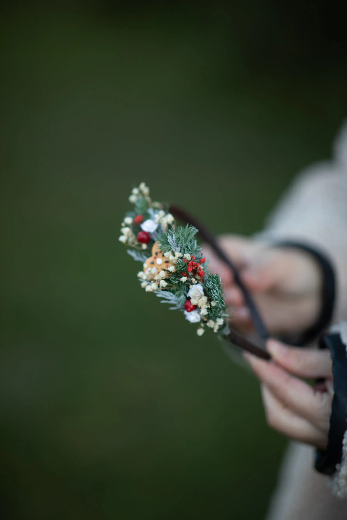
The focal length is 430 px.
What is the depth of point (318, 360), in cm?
35.6
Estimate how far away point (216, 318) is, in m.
0.287
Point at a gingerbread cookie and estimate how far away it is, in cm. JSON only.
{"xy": [156, 261], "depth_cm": 27.9}
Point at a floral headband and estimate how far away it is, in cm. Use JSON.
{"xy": [194, 276], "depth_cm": 27.8}
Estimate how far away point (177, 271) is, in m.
0.274
